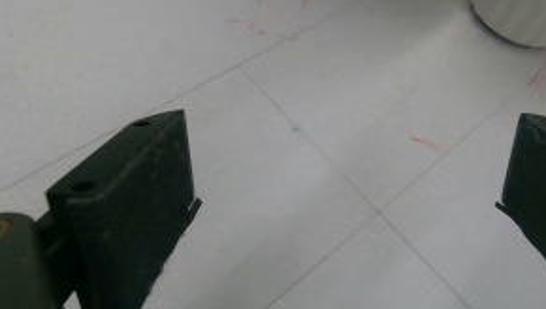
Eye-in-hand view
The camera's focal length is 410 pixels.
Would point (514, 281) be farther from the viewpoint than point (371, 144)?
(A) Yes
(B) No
B
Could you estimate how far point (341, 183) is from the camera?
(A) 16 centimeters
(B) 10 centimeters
A
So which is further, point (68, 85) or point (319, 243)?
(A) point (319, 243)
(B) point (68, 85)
B
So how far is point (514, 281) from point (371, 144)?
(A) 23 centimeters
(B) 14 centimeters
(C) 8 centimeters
C
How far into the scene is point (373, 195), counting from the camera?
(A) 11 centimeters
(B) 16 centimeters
B
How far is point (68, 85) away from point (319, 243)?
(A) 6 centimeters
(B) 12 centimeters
B
